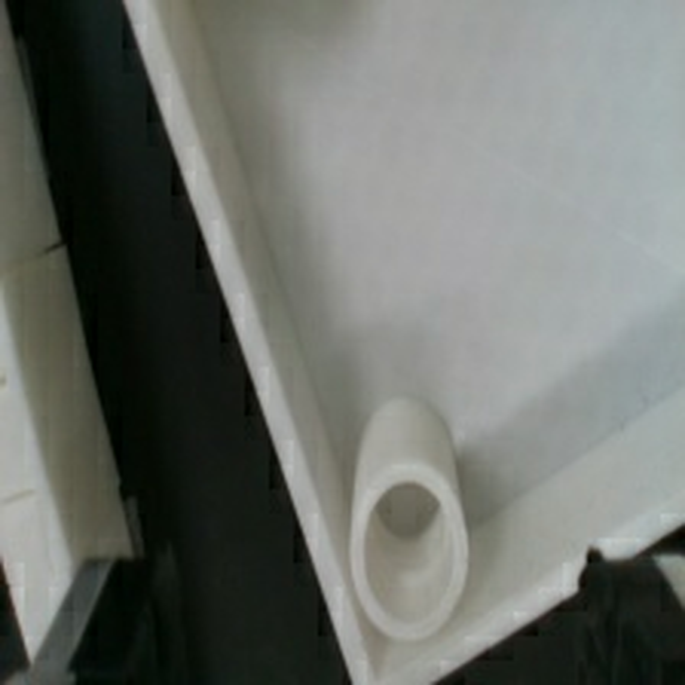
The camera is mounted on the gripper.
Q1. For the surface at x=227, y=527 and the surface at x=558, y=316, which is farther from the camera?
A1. Between the surface at x=558, y=316 and the surface at x=227, y=527, the one that lies farther from the camera is the surface at x=227, y=527.

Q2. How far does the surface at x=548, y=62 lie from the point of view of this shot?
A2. From where the picture was taken, the surface at x=548, y=62 is about 135 millimeters away.

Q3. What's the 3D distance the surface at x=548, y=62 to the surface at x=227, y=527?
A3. The distance from the surface at x=548, y=62 to the surface at x=227, y=527 is 130 millimeters.

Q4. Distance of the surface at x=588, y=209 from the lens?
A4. The distance from the camera to the surface at x=588, y=209 comes out to 140 millimeters.

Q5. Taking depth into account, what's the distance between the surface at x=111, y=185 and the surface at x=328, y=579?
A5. The actual distance between the surface at x=111, y=185 and the surface at x=328, y=579 is close to 94 millimeters.

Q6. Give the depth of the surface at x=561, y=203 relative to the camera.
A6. The distance between the lens and the surface at x=561, y=203 is 141 millimeters.

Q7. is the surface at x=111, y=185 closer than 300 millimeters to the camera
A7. Yes

